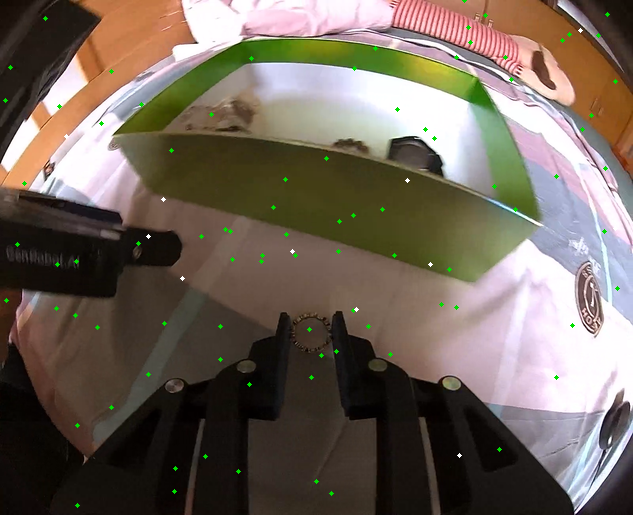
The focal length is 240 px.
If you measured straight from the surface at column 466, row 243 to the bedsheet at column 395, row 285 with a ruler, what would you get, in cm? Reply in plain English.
The straight-line distance between the surface at column 466, row 243 and the bedsheet at column 395, row 285 is 5.0 cm.
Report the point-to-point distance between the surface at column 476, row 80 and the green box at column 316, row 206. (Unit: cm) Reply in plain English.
distance from the surface at column 476, row 80 to the green box at column 316, row 206 is roughly 22.6 cm
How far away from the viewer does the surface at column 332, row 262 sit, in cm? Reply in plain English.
The camera is separated from the surface at column 332, row 262 by 14.7 cm.
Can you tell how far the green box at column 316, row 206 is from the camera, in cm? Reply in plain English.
From the viewpoint of this photo, the green box at column 316, row 206 is 12.7 cm away.
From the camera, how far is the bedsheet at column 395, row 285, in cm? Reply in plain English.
From the look of it, the bedsheet at column 395, row 285 is 13.9 cm from the camera.
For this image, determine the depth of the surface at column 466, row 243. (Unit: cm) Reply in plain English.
Along the camera's viewing axis, the surface at column 466, row 243 is 10.7 cm out.
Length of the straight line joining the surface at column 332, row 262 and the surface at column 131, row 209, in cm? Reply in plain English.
Between the surface at column 332, row 262 and the surface at column 131, row 209, the distance is 18.6 cm.
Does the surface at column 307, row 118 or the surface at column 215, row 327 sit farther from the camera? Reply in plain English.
Of the surface at column 307, row 118 and the surface at column 215, row 327, the camera is farther from the surface at column 307, row 118.
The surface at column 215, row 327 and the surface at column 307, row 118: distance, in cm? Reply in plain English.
Straight-line distance, the surface at column 215, row 327 to the surface at column 307, row 118: 20.5 cm.
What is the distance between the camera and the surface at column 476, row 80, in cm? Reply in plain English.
From the lens, the surface at column 476, row 80 is about 15.3 cm away.
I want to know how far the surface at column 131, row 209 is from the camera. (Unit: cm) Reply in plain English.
The surface at column 131, row 209 is at a depth of 17.4 cm.
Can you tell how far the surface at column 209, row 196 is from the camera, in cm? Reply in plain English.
The surface at column 209, row 196 lies at roughly 15.3 cm from the camera.
